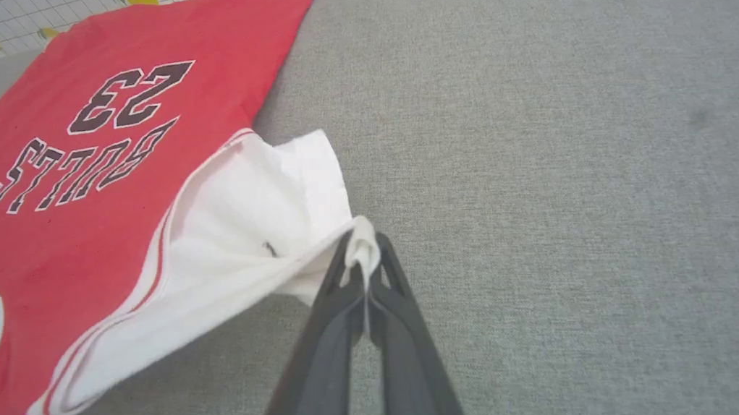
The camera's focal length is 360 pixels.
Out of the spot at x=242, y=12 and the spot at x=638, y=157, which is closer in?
spot at x=638, y=157
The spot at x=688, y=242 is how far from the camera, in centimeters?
16.9
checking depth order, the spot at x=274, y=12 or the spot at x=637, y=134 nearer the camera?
spot at x=637, y=134
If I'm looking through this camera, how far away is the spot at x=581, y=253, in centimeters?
17.2
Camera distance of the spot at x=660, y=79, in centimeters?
22.1
